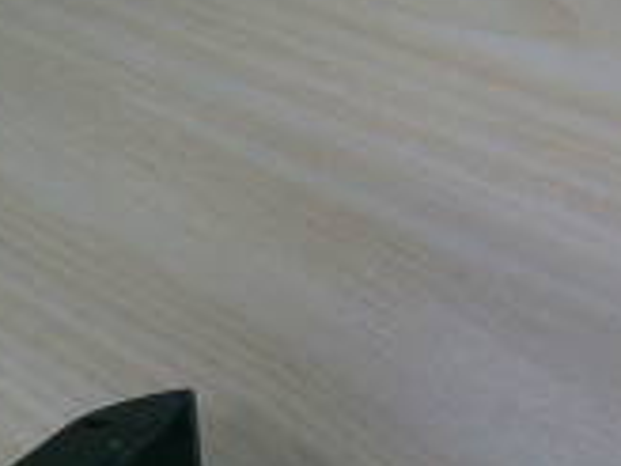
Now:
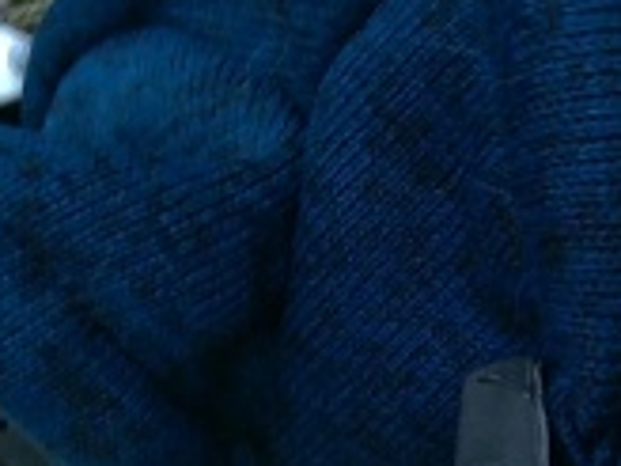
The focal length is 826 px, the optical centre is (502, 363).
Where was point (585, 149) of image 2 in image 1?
out of view
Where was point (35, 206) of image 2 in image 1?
out of view
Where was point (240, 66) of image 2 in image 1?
out of view
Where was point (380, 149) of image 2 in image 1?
out of view
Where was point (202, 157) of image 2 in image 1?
out of view
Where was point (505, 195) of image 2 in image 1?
out of view
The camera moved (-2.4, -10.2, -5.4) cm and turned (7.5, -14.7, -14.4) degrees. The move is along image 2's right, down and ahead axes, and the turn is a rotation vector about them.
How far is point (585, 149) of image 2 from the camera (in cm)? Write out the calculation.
Match in image 1: out of view, so can't triangulate
Estimated depth ≈ 9.0 cm
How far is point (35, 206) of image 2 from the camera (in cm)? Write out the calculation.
Match in image 1: out of view, so can't triangulate
Estimated depth ≈ 12.6 cm
